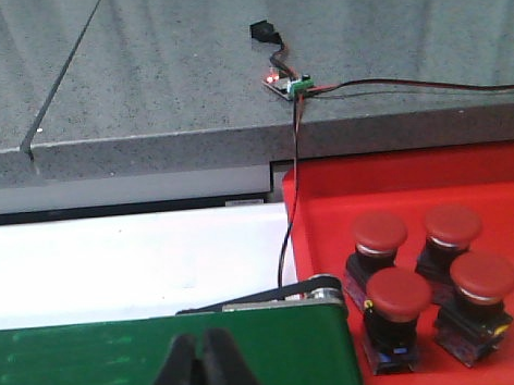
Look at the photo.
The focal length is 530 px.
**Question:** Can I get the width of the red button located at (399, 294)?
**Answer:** around 35 mm

